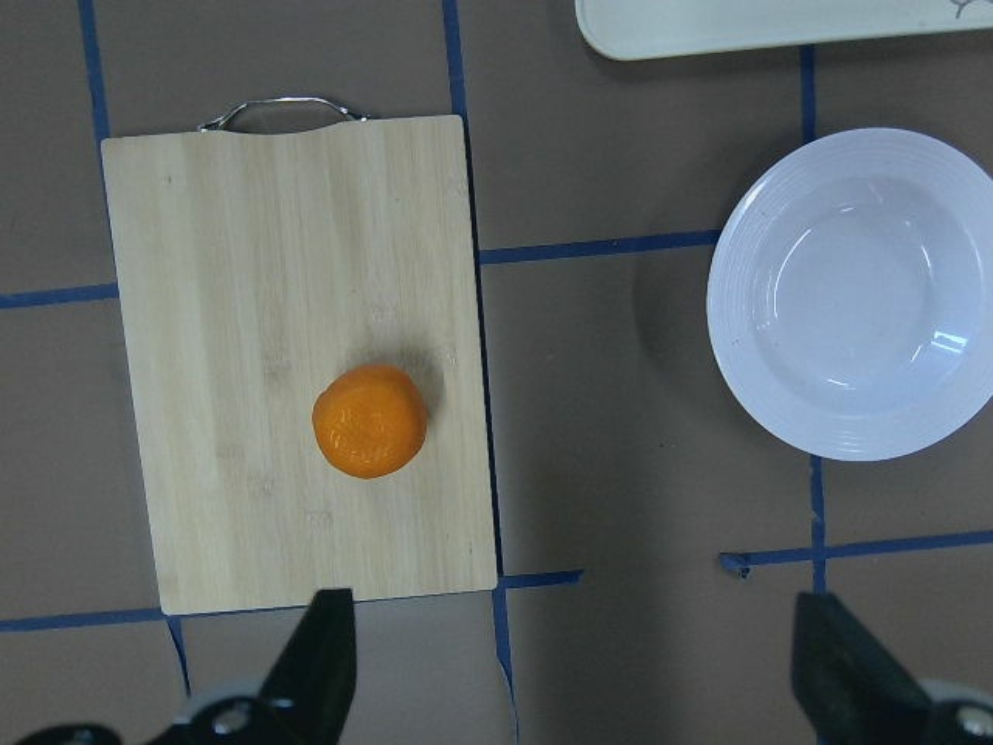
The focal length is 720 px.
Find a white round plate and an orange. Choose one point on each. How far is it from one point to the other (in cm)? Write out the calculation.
White round plate: at (849, 298), depth ≈ 50.8 cm
Orange: at (370, 415), depth ≈ 43.9 cm
Offset across the image ≈ 33.6 cm
Depth offset = 50.8 − 43.9 = 6.9 cm
Straight-line distance = √(offset across the image² + depth offset²) = √(33.6² + 6.9²) = 34.3 cm
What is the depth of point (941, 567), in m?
0.541
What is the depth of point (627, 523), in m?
0.530
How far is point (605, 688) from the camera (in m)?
0.547
